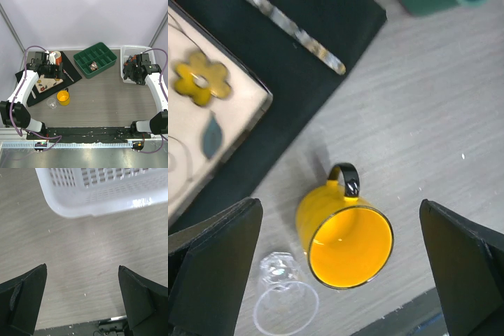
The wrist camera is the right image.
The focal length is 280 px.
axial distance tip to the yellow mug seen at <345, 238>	0.07 m
